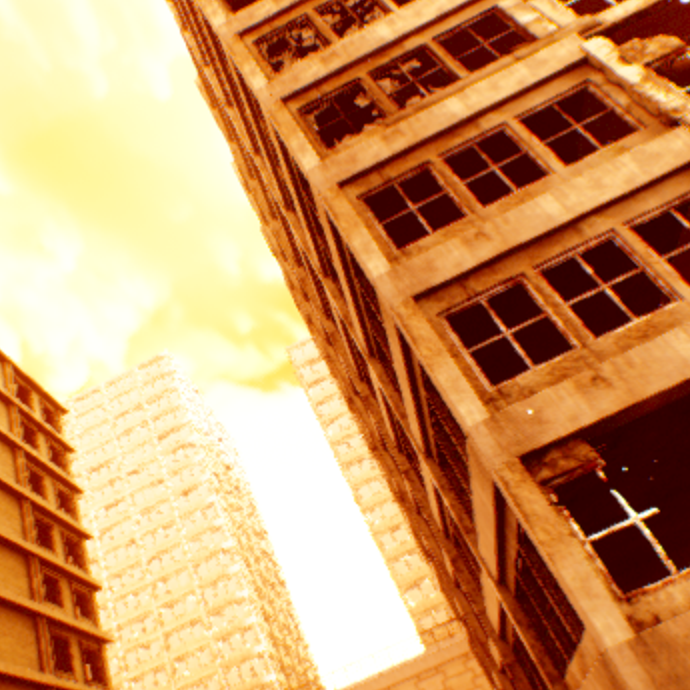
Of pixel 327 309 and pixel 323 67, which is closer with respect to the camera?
pixel 323 67

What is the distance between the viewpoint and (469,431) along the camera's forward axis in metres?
8.30

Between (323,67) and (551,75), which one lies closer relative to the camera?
(551,75)

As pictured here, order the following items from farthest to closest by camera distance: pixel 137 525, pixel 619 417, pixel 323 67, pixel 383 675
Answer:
pixel 137 525, pixel 383 675, pixel 323 67, pixel 619 417

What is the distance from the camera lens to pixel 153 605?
6330cm

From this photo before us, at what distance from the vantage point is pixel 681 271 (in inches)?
739

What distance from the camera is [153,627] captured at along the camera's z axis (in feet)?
204

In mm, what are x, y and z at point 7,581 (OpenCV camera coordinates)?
(-13665, 9524, 23403)

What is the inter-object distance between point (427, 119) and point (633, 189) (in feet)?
12.4

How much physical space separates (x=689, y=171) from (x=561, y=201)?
177 cm

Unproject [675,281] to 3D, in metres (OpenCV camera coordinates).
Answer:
(4.28, -0.72, 9.17)

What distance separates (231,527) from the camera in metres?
70.0

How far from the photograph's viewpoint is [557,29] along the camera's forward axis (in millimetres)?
12948

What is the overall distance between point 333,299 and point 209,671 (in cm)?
5477

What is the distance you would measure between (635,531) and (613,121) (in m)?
10.0

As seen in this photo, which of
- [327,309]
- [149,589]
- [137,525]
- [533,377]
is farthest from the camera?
[137,525]

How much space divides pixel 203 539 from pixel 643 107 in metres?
64.8

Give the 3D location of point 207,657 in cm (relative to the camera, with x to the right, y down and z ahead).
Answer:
(-1393, 3156, 5923)

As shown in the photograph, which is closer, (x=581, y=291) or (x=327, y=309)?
(x=581, y=291)

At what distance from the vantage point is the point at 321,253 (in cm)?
1673

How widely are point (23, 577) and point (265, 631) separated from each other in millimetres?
43007

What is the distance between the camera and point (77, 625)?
85.2 feet

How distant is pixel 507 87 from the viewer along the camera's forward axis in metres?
12.1
